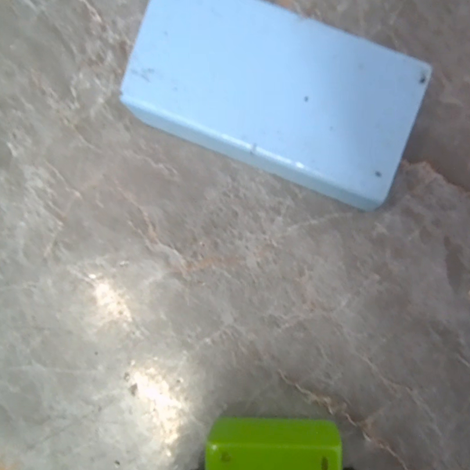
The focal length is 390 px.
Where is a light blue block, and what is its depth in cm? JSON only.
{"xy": [254, 81], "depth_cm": 8.2}
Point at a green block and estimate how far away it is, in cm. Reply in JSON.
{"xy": [273, 461], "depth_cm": 8.4}
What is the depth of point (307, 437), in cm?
8.7
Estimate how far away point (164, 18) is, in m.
0.082
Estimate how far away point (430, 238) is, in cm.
9.7
